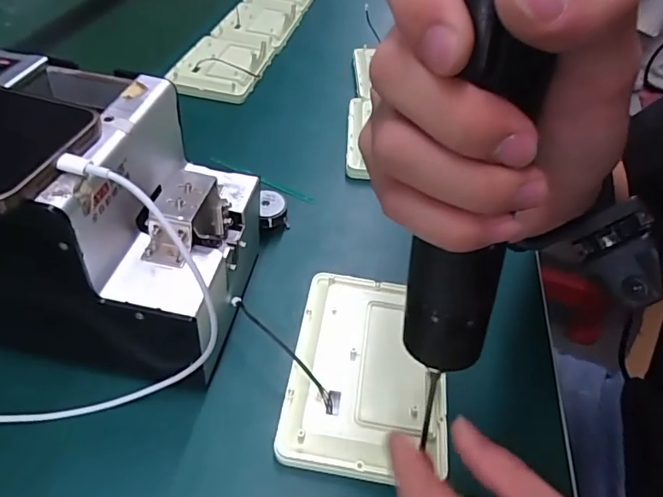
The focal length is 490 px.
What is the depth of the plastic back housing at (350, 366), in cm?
32.5
